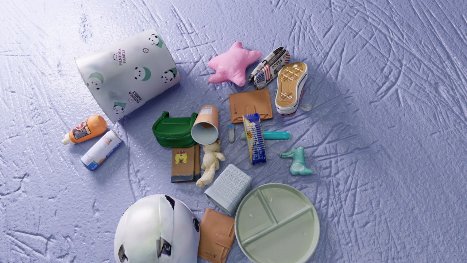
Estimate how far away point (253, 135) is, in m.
0.95
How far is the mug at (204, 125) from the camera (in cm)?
99.8
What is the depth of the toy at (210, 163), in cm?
96.2
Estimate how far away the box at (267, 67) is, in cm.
106.6
